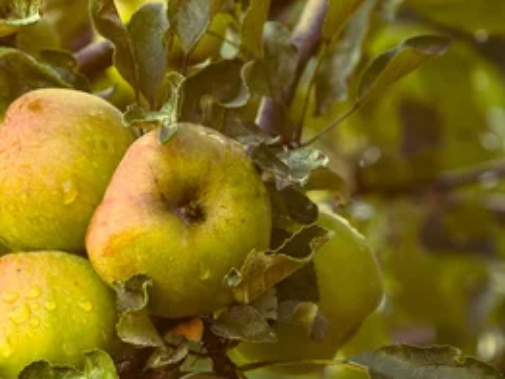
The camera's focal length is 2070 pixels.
1. Please tell me the depth of the surface at (49, 306) as seen from the camera. Give it in centimetres.
About 79.7 centimetres.
2. Please tell me the depth of the green apple at (180, 220) as seen from the camera. Give it in centimetres.
About 79.3 centimetres.
3. Please tell me the depth of the surface at (209, 210) as seen from the camera. Give it in centimetres.
About 79.7 centimetres.
4. Please tell me the depth of the surface at (45, 141) as seen from the camera. Give it in centimetres.
About 82.0 centimetres.
5. Please tell me the depth of the surface at (203, 320) as seen from the camera. Give it in centimetres.
About 81.2 centimetres.
6. What's the as-the-crow-flies distance from the surface at (203, 320) to the green apple at (180, 220) in centimetres?
About 4.5 centimetres.
7. Find the distance between the surface at (209, 210) and the surface at (49, 306). Give it in centimetres.
About 7.2 centimetres.
